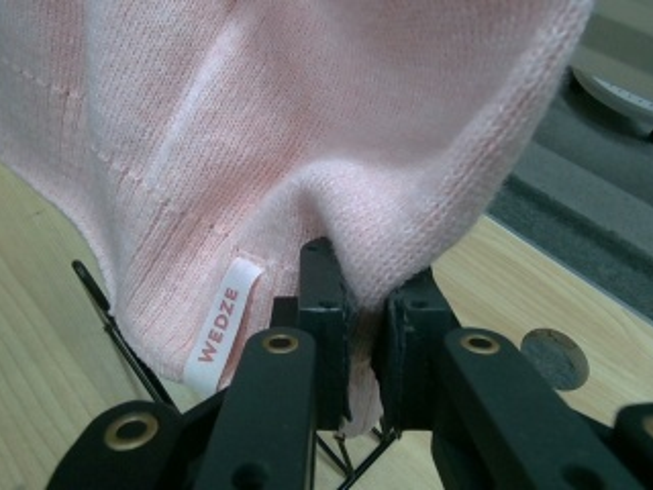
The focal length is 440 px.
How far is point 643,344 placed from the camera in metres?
0.34

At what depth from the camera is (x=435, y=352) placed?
3.06 inches

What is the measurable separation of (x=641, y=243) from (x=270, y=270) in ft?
4.53

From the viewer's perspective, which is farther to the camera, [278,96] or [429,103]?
[278,96]

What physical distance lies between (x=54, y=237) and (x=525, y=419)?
0.40 m

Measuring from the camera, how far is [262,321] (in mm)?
131

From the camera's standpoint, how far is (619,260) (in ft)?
3.79

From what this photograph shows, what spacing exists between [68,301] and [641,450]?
35.9cm

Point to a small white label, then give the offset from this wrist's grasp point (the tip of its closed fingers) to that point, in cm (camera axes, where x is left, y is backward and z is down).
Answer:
(223,329), offset (3.7, -1.8, 1.7)

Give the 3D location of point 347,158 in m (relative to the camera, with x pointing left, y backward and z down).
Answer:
(-0.005, -0.103, -0.020)

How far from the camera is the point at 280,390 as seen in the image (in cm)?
6.0

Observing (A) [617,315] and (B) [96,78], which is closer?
(B) [96,78]

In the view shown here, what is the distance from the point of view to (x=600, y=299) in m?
0.37

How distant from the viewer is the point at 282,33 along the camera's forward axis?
103 millimetres

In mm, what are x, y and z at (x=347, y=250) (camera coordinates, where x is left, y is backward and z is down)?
(-4, -90, 1)

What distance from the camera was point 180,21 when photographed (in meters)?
0.11

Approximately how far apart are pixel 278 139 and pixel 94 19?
5.5 centimetres

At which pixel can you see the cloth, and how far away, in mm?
(294, 131), 113 mm

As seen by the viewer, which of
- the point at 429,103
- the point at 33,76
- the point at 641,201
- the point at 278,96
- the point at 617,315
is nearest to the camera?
the point at 429,103
